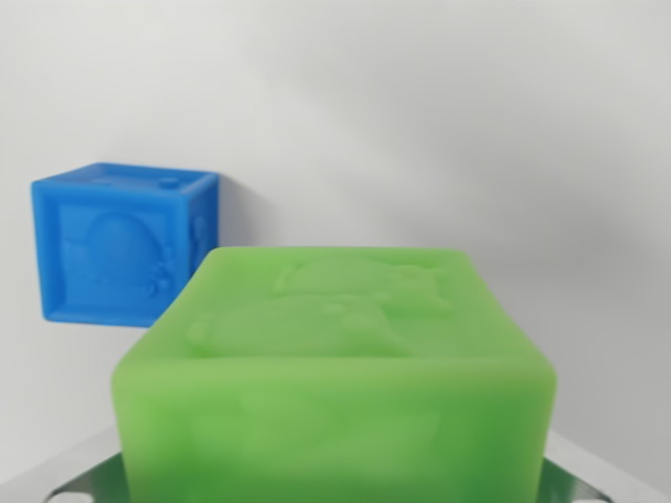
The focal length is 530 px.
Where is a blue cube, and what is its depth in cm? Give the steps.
Location: (124, 233)
Edge pixels: (37, 244), (216, 244)
Span in the image = 216 - 37 = 179 px
Actual span: about 6.8 cm
Distance = focal length * actual span / span in the image = 530 * 6.8 / 179 = 20.1 cm
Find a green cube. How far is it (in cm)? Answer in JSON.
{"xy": [306, 374], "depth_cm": 6.8}
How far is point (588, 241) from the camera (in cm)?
24.7
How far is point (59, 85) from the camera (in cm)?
22.6
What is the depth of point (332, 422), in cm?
7.0
